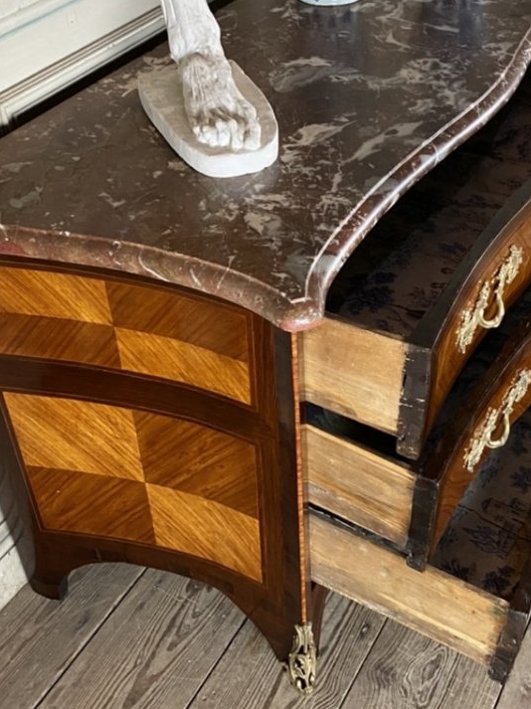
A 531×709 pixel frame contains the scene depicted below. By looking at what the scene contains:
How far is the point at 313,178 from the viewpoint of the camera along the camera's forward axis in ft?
2.86

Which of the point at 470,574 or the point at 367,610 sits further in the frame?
the point at 367,610

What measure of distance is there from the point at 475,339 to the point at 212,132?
1.12 feet

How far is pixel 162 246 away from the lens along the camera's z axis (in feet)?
2.59

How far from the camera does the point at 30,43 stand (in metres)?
1.02

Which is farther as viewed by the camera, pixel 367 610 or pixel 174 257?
pixel 367 610

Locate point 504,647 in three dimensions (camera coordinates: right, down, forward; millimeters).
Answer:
(241, 296, 917)

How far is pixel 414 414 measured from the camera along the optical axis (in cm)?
81

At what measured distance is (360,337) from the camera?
2.61ft

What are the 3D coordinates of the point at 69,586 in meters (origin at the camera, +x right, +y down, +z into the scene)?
(-0.27, 0.32, 1.28)

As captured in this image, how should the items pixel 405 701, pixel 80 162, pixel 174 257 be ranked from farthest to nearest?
pixel 405 701
pixel 80 162
pixel 174 257

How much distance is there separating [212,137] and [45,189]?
0.16 metres

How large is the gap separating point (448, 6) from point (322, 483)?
679mm

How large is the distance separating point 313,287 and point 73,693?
682 millimetres

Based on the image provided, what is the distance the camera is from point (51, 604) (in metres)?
1.26

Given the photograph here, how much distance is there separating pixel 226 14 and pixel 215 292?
0.60 metres

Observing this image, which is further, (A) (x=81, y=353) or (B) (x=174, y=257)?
(A) (x=81, y=353)

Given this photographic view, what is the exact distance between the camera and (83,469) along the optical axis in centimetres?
105

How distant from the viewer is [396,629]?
1.19 metres

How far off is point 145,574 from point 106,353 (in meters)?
0.48

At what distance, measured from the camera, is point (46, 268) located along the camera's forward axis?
87 cm

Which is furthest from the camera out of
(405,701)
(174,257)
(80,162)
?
(405,701)

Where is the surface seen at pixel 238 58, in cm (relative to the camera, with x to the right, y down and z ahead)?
(-3, -35, 110)
